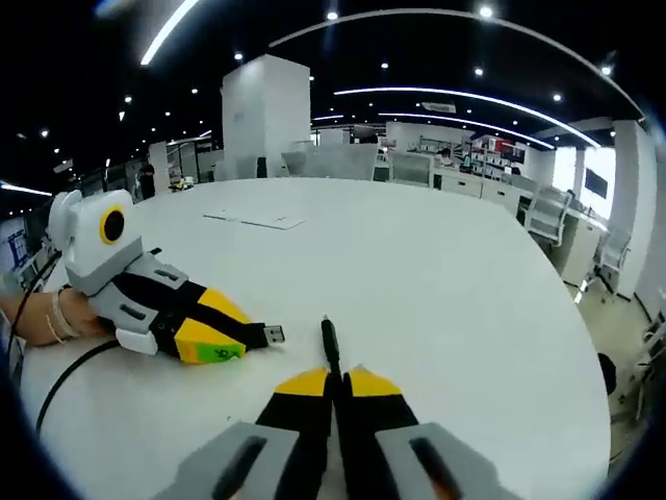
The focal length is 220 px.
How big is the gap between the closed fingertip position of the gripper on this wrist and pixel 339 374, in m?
0.020

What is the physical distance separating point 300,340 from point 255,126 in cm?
313.7

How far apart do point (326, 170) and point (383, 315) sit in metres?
1.008

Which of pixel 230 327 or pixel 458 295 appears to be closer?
pixel 230 327

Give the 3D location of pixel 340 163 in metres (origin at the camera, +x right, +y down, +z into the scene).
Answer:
(0.023, -0.488, 0.962)

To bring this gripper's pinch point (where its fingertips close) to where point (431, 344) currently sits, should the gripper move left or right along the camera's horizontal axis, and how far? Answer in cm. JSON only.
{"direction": "right", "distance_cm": 5.5}

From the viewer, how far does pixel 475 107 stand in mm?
3331

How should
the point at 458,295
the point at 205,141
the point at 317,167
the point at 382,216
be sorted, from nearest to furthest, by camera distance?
the point at 458,295, the point at 382,216, the point at 317,167, the point at 205,141

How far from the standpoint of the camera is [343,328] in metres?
0.153

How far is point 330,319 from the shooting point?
0.162 metres

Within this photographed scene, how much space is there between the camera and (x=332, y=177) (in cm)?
101.4

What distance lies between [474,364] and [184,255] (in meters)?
0.359

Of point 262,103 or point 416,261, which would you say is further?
point 262,103

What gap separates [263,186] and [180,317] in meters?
0.774

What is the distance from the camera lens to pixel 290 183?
800 millimetres

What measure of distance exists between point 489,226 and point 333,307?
0.389 meters

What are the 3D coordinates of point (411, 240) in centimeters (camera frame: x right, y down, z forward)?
(10.6, -3.6, 29.4)

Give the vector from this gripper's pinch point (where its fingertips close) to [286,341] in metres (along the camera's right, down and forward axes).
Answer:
(-0.045, -0.003, 0.015)

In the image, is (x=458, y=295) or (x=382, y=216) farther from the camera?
(x=382, y=216)

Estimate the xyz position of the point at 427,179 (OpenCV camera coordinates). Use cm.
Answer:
(82.4, -77.8, 175.2)

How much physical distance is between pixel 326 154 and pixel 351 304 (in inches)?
39.77

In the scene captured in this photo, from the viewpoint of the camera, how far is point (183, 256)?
0.263m

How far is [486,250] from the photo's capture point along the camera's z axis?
0.266 m

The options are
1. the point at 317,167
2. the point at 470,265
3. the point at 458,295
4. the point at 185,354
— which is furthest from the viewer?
the point at 317,167

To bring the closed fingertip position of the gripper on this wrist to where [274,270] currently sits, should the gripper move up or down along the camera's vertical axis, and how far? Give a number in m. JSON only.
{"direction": "up", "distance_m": 0.051}

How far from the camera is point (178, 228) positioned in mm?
389

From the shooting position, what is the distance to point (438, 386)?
0.105 meters
